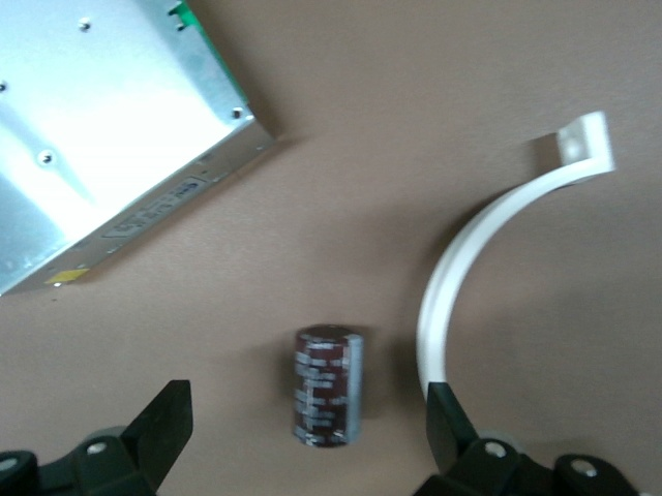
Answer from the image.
**Going to the curved white plastic strip after the capacitor, would the gripper head left or right?
A: left B: right**
B

**When a scanner sweeps this picture from top to bottom, does it reach the curved white plastic strip earlier than the capacitor?
A: no B: yes**
B

**Going sideways from the right border of the picture to the capacitor, would the path cross the curved white plastic strip's horizontal position?
A: yes B: no**
A

**Which is safer from a crop that removes the top part of the photo, the curved white plastic strip or the capacitor?
A: the curved white plastic strip B: the capacitor**
B

